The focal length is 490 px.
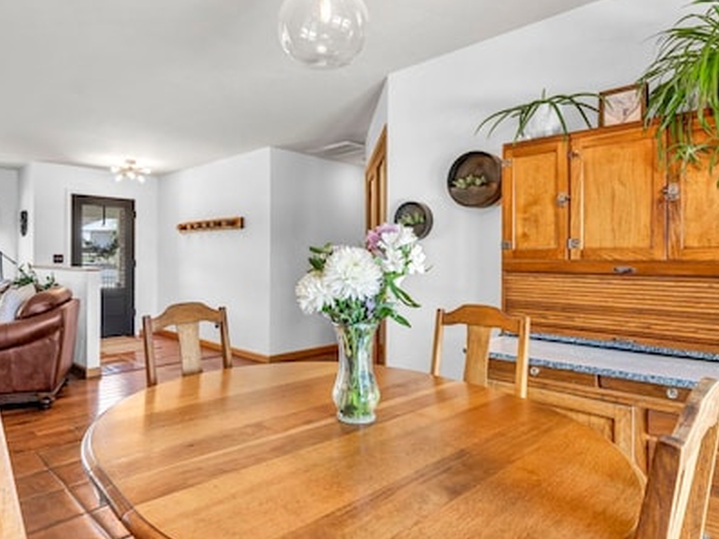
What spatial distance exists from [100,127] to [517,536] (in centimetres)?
491

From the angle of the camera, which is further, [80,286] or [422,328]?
[80,286]

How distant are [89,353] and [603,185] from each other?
14.4 feet

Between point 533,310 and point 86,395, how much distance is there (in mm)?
3560

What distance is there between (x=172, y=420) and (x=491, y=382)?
1434 mm

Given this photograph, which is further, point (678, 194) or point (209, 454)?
point (678, 194)

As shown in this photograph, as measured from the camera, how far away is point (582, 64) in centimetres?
261

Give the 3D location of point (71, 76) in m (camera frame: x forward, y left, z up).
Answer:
(3.20, 2.02, 1.35)

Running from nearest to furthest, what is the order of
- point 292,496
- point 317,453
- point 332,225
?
point 292,496
point 317,453
point 332,225

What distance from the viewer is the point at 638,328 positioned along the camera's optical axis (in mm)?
2184

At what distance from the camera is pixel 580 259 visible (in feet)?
7.36

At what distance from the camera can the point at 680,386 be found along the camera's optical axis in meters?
1.73

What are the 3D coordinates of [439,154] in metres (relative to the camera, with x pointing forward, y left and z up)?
(3.15, -0.48, 0.73)

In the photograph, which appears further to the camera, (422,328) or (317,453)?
(422,328)

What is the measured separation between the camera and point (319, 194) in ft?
19.8

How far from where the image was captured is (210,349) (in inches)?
236

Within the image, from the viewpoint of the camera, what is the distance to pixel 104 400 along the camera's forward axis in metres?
3.76

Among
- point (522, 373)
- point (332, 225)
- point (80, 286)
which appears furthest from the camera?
point (332, 225)

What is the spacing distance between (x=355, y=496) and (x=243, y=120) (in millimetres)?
4033

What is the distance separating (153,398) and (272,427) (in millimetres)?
456

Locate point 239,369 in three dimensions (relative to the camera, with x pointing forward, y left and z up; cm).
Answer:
(182, 46, -38)

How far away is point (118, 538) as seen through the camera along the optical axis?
1962 millimetres

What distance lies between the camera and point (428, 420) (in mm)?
1314
